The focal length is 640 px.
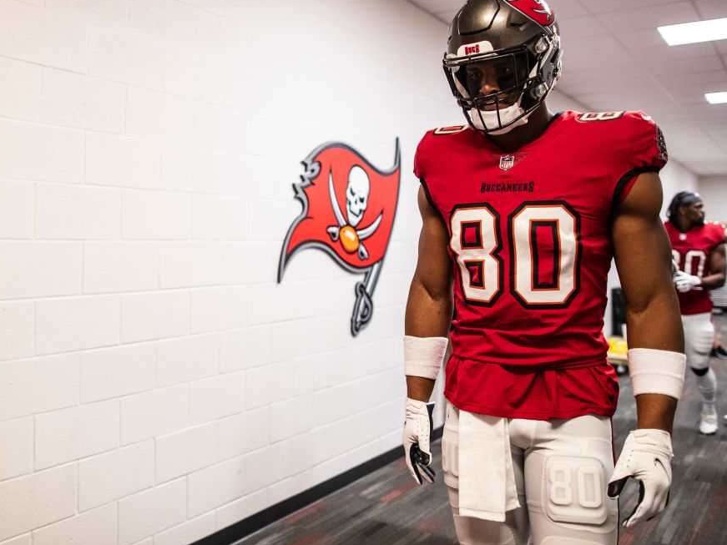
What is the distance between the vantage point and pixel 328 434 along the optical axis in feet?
11.5

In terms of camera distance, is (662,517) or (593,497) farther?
(662,517)

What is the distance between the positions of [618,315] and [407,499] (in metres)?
5.64

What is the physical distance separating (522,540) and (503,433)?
285mm

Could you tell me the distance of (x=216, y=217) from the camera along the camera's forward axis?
110 inches

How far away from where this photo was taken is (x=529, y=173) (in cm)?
146

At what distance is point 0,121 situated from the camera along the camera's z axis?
6.64 feet

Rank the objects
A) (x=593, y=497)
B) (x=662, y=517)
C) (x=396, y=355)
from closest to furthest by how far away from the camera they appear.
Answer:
(x=593, y=497), (x=662, y=517), (x=396, y=355)

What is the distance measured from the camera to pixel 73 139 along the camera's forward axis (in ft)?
7.32

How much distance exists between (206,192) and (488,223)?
5.25ft

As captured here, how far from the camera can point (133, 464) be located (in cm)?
248

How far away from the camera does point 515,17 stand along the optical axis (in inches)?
56.0

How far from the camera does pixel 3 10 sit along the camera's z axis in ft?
6.63

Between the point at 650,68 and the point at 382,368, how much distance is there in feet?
13.4

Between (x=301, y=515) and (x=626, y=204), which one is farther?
(x=301, y=515)

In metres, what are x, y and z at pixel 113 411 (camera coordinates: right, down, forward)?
(-0.93, 0.52, 2.40)

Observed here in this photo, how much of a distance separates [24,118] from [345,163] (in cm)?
183

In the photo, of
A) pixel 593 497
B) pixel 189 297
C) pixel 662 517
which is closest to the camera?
pixel 593 497

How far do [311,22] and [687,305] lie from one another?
10.6ft

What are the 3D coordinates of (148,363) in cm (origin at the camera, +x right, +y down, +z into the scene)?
(-84, 36, 253)

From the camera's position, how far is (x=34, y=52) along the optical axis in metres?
2.10

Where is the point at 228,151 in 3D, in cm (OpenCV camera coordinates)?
(-60, -54, 285)

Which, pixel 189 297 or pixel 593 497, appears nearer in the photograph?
pixel 593 497
